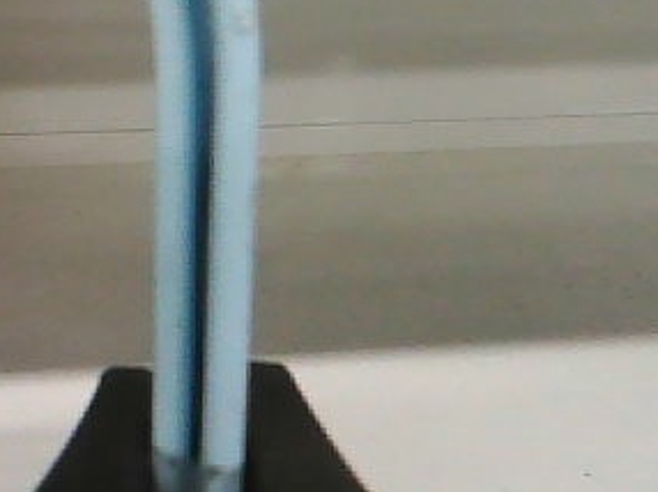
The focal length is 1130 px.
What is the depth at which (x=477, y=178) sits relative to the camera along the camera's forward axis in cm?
64.2

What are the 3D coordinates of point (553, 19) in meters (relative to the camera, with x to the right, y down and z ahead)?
(0.126, -0.129, 0.654)

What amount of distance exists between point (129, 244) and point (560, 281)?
21.0cm

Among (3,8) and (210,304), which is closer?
(210,304)

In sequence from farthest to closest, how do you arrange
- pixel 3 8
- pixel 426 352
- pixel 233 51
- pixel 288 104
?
pixel 288 104 > pixel 3 8 > pixel 426 352 > pixel 233 51

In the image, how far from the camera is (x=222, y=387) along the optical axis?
0.099 metres

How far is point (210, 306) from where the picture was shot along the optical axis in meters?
0.099

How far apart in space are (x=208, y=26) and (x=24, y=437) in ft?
1.231

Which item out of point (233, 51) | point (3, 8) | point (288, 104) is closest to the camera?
point (233, 51)

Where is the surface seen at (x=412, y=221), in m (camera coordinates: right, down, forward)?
(0.043, -0.013, 0.594)

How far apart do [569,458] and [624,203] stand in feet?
0.744

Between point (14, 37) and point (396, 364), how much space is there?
27.5cm

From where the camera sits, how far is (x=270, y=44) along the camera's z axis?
64.7 cm

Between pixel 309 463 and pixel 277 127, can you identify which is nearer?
pixel 309 463

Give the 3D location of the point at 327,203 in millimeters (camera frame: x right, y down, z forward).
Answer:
(-1, -23, 608)

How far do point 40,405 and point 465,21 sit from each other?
13.04 inches

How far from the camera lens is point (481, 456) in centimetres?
43.7

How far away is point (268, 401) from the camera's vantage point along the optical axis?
4.23 inches

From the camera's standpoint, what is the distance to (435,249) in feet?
1.881

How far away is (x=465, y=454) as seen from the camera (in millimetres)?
438

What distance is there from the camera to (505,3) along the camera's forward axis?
0.645m

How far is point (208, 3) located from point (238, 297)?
2.6 cm

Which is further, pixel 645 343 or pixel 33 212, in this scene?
pixel 33 212
